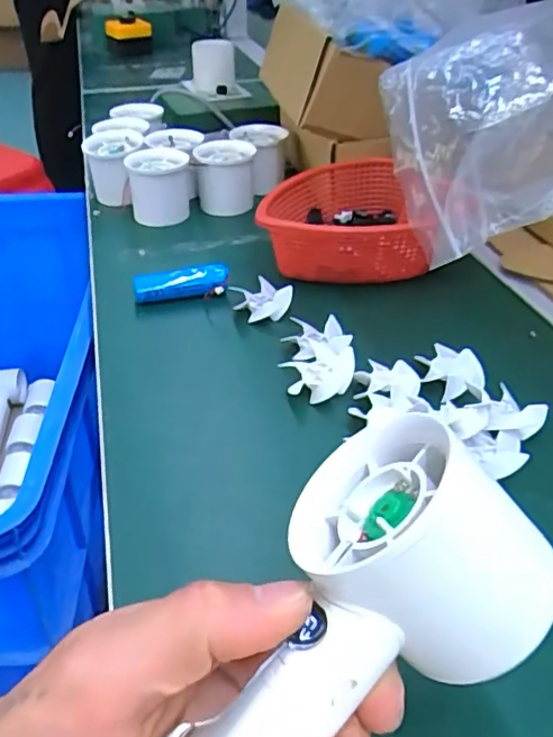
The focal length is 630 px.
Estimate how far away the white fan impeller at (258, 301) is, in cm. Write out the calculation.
Endpoints: (227, 292), (293, 292)
Real span ≈ 4.6 cm
Span in the image = 293 - 227 = 66 px
Distance from the camera = focal length · real span / span in the image = 630 · 4.6 / 66 = 43.9 cm
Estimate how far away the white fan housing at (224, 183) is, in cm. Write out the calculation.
Endpoints: (223, 139), (223, 217)
Real span ≈ 7.2 cm
Span in the image = 217 - 139 = 78 px
Distance from the camera = focal length · real span / span in the image = 630 · 7.2 / 78 = 58.2 cm
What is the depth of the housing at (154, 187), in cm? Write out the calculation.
Endpoints: (158, 147), (158, 227)
Real span ≈ 7.2 cm
Span in the image = 227 - 147 = 80 px
Distance from the camera = focal length · real span / span in the image = 630 · 7.2 / 80 = 56.7 cm
